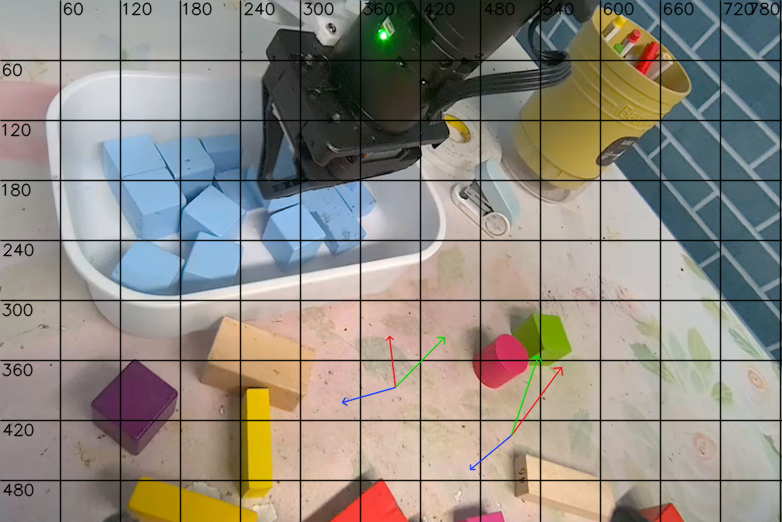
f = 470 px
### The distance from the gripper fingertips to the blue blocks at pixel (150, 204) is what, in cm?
25.6

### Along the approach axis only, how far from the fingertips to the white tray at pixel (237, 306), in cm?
16.3

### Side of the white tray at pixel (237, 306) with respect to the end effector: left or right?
left

